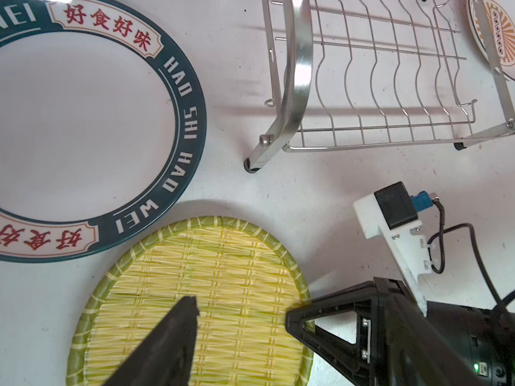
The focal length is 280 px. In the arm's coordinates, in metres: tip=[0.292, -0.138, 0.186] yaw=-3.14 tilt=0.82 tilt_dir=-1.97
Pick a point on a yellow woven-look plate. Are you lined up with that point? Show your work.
Yellow woven-look plate: pixel (212, 258)
Going straight down, the gripper lands at: (214, 270)
Gap right in the picture ≈ -0.002 m
Gap up in the picture ≈ 0.009 m
Picture right, in the arm's axes = (cos(yaw), sin(yaw)) = (cos(-3.14), sin(-3.14)) = (-1.000, -0.002)
Picture up, in the arm's axes = (-sin(yaw), cos(yaw)) = (0.002, -1.000)
Move = gap right × picture right + gap up × picture up = -0.002 × (-1.000, -0.002) + 0.009 × (0.002, -1.000) = (0.002, -0.009) m
New position = tip + move = (0.292, -0.138) + (0.002, -0.009) = (0.294, -0.147) m
Length of the move = √(0.002² + (-0.009)²) = 0.009 m
Lined up (within 0.02 m)? 0.009 < 0.02, so yes
